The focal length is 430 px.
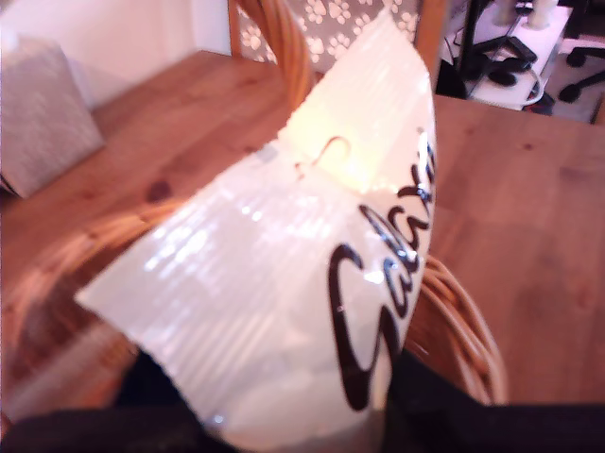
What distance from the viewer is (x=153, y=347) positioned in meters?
0.063

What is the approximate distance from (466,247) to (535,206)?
0.081 meters

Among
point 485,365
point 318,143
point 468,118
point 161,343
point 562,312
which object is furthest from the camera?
point 468,118

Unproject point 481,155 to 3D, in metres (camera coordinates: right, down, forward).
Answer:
(0.161, -0.072, 0.401)

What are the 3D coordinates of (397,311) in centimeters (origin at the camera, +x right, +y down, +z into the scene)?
(1.8, 1.7, 8.8)

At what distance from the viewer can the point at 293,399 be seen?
7.0 cm

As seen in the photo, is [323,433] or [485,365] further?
[485,365]

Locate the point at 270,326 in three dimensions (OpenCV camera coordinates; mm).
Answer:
(-6, 15, 70)

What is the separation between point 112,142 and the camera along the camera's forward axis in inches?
16.87

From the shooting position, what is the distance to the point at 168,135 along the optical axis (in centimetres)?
43.4

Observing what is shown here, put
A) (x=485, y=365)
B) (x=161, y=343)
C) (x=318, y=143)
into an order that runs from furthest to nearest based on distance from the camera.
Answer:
(x=485, y=365), (x=318, y=143), (x=161, y=343)

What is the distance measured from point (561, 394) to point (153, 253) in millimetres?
267

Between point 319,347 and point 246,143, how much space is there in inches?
14.59

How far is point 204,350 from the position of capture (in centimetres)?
6.5

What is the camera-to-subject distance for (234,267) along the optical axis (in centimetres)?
7.0

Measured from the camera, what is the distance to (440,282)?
0.545 ft

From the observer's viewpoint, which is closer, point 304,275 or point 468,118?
point 304,275

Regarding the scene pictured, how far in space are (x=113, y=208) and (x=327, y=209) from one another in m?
0.328

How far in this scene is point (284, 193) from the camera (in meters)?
0.081

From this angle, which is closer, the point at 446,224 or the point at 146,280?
the point at 146,280

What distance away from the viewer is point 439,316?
16.1 cm

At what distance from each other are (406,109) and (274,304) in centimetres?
6.4
